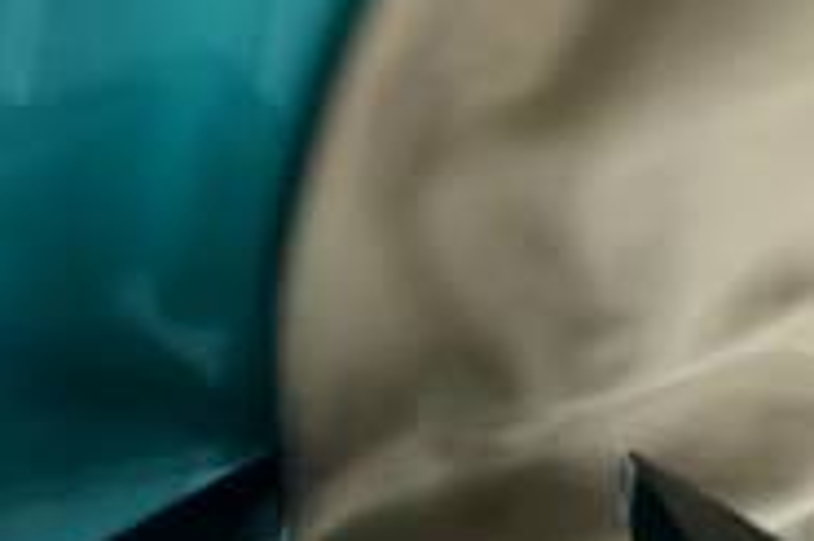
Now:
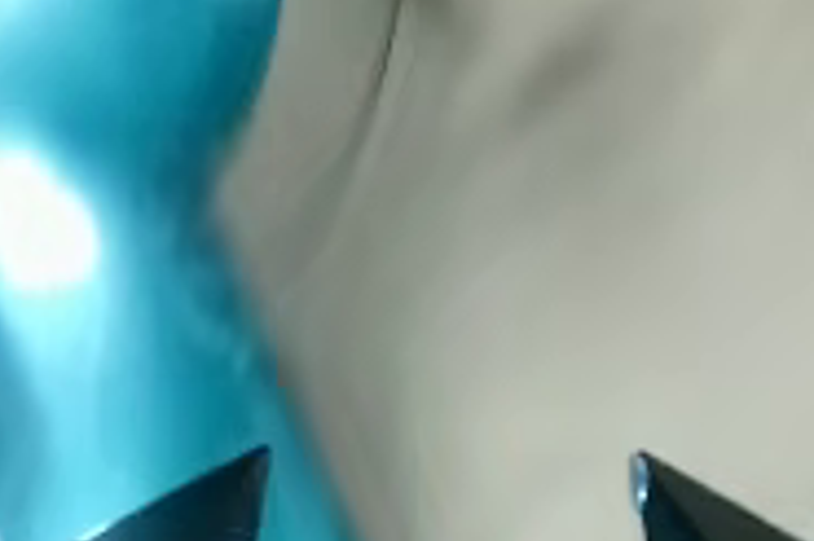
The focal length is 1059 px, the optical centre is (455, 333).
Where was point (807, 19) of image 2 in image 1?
out of view
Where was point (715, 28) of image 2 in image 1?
out of view
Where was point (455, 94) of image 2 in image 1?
out of view
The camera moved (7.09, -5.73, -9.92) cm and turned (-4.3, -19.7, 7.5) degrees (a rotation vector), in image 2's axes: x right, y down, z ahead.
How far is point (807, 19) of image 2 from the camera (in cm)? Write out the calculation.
In image 1: out of view, so can't triangulate
Depth by eye ≈ 27.2 cm
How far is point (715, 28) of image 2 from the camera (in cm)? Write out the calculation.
In image 1: out of view, so can't triangulate
Depth by eye ≈ 26.6 cm
